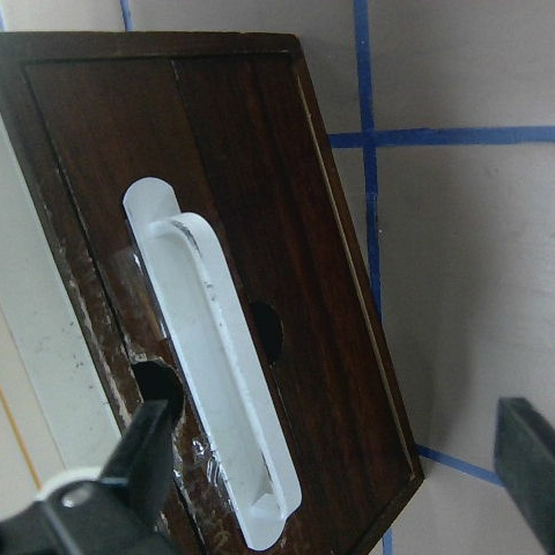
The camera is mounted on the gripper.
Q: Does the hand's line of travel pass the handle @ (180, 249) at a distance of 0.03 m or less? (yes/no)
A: no
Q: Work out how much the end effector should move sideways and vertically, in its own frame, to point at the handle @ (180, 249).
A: left: 0.068 m; up: 0.030 m
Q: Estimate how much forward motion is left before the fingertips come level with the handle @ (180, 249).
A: 0.106 m
